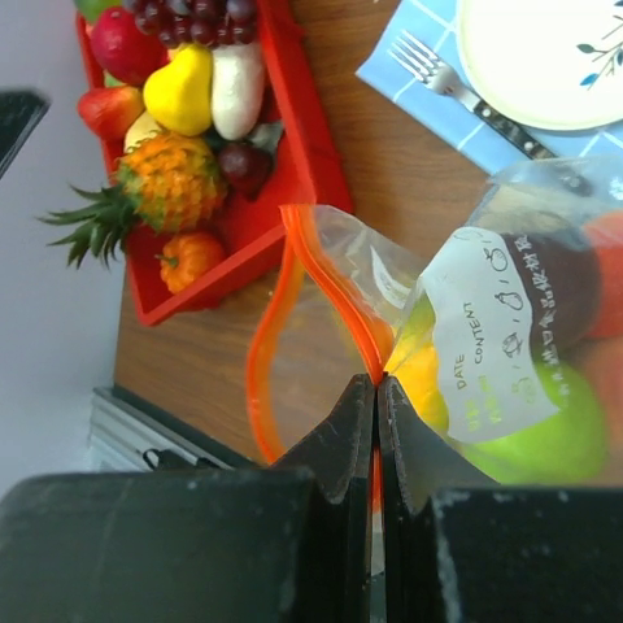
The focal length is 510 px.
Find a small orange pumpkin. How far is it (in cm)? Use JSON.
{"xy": [194, 253], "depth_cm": 55.6}
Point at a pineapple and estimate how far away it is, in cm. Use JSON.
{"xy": [170, 187], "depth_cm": 51.4}
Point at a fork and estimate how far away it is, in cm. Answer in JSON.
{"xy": [415, 57], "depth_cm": 44.4}
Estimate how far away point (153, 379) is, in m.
0.699
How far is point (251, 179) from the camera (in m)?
0.528
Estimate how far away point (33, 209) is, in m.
0.652
